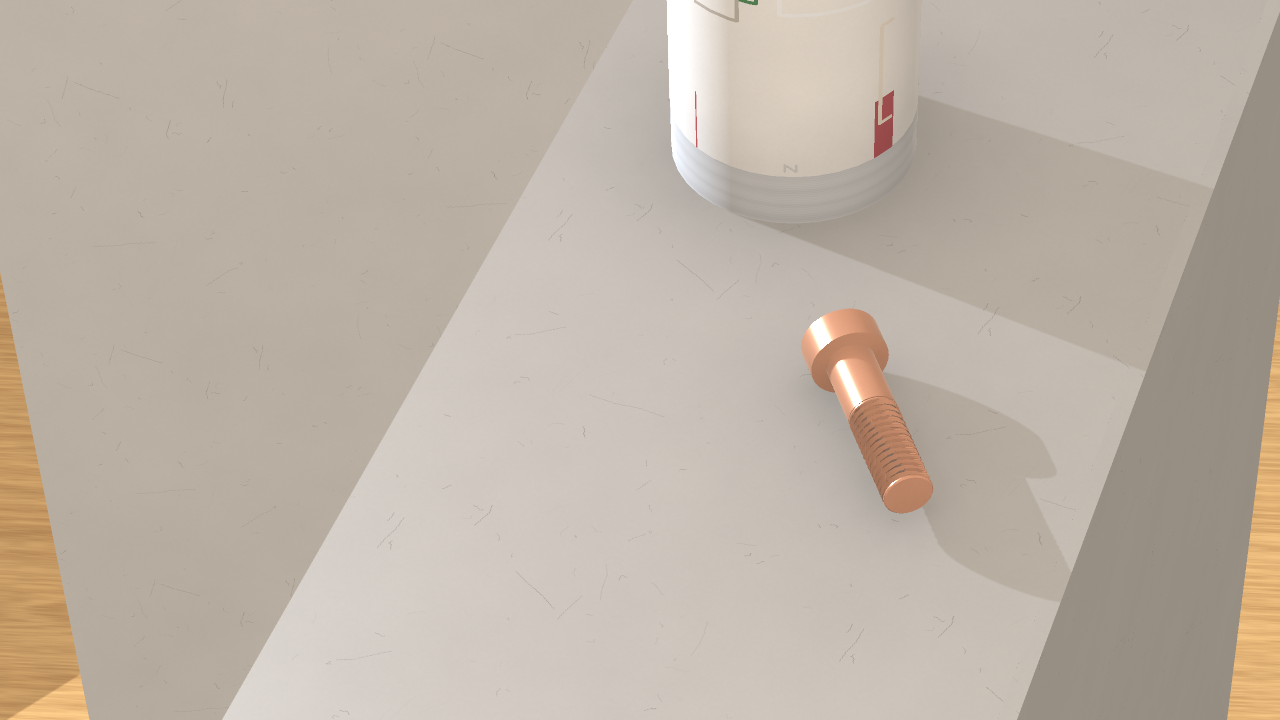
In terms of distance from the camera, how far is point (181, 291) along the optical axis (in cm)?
114.4

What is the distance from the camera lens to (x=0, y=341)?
2.889m

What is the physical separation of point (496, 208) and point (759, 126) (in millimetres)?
269

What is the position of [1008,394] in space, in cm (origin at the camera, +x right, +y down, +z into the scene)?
(8.5, 0.8, 85.4)

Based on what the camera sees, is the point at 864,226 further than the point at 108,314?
No

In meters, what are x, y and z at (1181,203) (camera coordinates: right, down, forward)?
(0.132, -0.038, 0.900)

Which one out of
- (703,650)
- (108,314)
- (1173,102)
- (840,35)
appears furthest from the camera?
(108,314)

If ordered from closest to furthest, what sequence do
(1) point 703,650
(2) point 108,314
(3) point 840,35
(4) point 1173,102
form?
(1) point 703,650 → (3) point 840,35 → (4) point 1173,102 → (2) point 108,314

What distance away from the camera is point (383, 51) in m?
1.090

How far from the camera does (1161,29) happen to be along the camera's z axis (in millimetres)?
949

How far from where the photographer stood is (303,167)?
1116 mm

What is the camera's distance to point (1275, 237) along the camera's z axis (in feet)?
3.473

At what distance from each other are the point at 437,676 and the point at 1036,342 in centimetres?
16.9

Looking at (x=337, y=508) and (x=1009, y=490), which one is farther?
(x=337, y=508)

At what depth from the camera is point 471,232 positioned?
3.751ft

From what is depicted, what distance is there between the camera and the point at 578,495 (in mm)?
834

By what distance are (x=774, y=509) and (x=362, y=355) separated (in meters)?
0.364

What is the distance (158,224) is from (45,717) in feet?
5.042

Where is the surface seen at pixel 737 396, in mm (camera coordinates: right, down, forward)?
(23, 8, 856)

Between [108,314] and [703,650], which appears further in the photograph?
[108,314]

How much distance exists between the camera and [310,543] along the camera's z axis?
122.7 centimetres

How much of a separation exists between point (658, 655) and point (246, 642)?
47.9 centimetres

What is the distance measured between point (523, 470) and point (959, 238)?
12.8 cm
